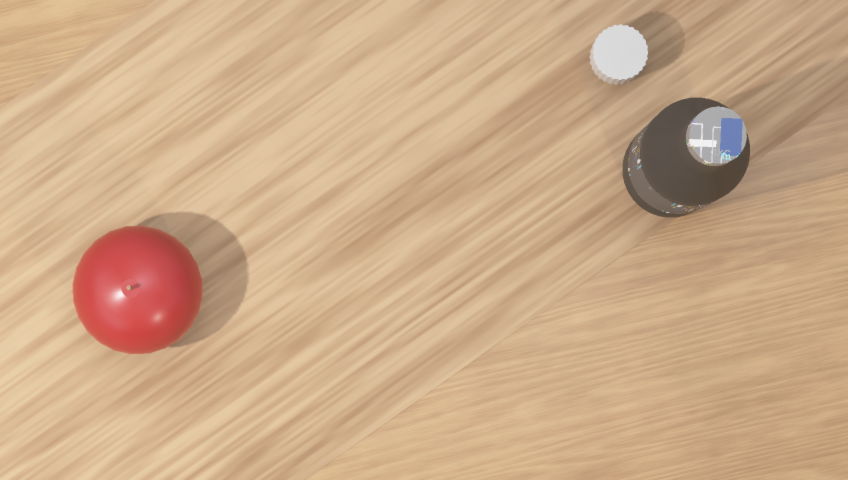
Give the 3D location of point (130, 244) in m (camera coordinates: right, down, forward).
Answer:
(-0.174, 0.003, 1.410)

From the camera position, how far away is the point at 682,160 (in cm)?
129.7

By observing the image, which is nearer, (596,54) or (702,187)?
(702,187)

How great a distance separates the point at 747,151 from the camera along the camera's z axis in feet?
4.370

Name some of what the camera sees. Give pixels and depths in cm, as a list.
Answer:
- bottle (686,157): 128.3 cm

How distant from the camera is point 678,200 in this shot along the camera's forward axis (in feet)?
4.397

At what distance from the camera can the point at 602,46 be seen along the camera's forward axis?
4.770 feet

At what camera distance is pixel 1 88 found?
1.479 m

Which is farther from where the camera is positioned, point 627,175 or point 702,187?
point 627,175

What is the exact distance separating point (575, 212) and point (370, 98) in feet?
0.478

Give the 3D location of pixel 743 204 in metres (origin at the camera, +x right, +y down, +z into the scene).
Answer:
(0.198, -0.022, 1.477)

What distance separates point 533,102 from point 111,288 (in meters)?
0.287

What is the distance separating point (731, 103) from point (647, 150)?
163 mm

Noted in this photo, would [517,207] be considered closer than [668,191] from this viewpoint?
No

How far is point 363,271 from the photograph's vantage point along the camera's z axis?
1473 mm

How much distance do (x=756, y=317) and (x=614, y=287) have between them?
0.295ft

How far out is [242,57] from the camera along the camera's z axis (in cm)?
147.9

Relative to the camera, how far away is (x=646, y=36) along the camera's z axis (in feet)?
4.859
